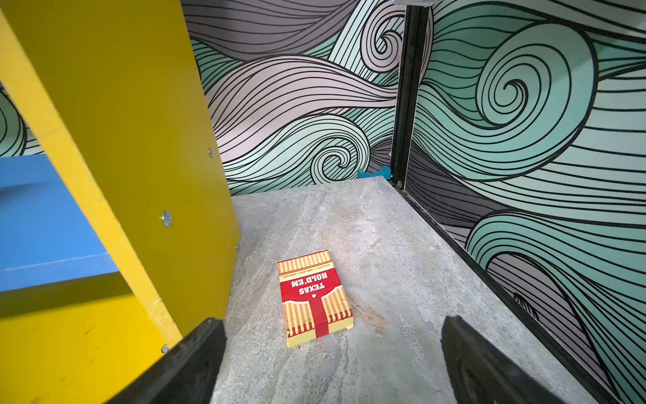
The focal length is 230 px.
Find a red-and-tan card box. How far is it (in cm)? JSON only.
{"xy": [317, 310], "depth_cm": 22.3}
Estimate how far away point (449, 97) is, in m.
0.384
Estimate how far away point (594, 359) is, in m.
0.242
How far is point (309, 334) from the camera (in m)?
0.213
